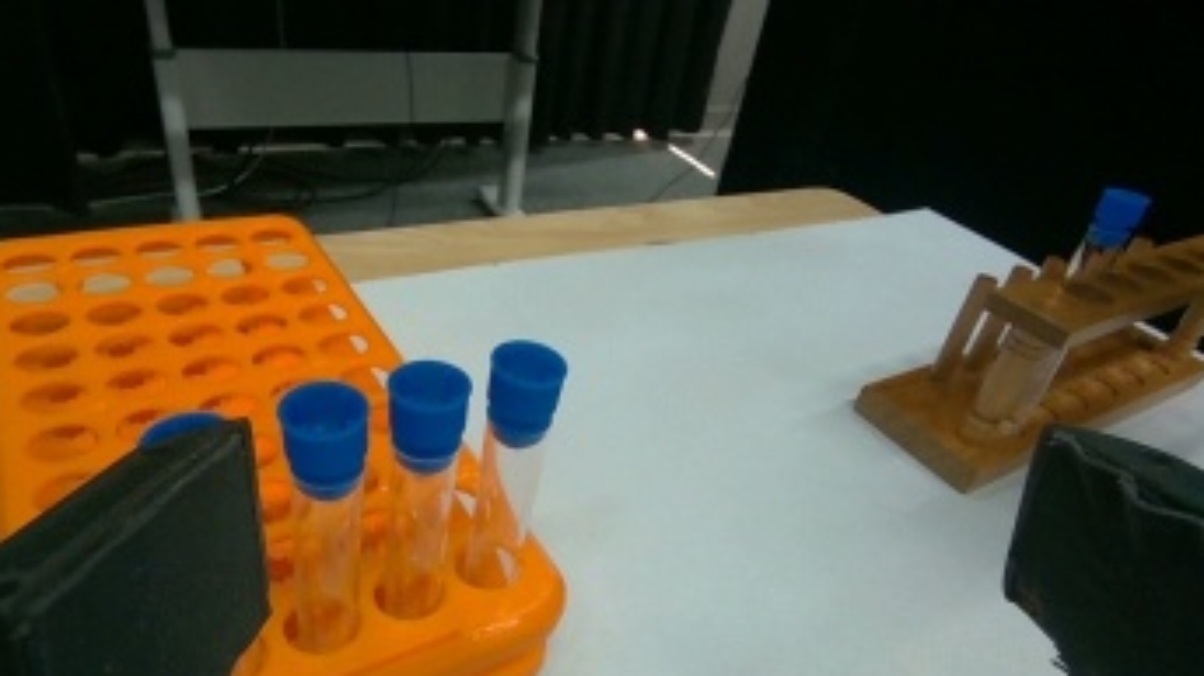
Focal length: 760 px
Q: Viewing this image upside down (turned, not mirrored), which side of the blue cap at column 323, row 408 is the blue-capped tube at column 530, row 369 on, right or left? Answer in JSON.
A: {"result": "left"}
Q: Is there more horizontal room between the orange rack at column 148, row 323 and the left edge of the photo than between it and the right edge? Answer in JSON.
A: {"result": "no"}
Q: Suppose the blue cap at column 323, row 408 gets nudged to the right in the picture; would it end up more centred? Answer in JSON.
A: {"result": "yes"}
